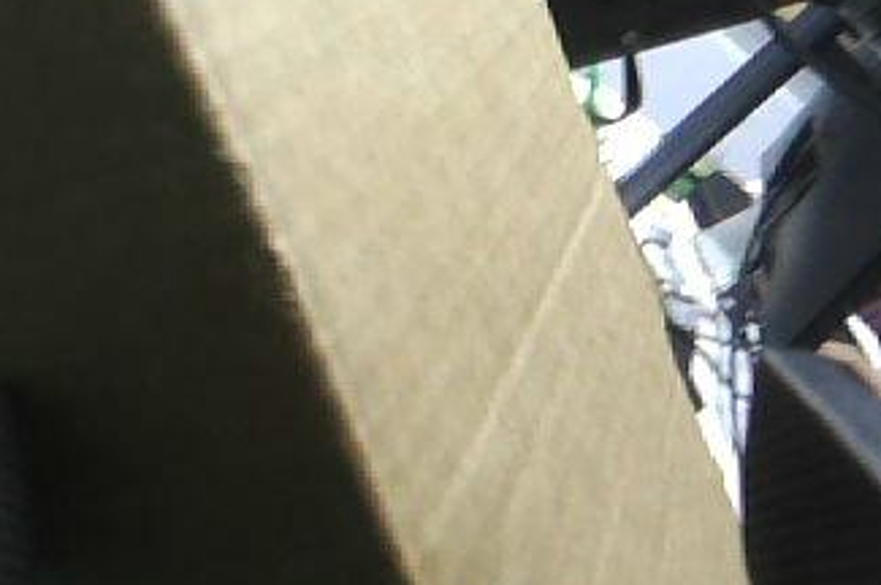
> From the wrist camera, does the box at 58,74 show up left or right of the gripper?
Left, I think.
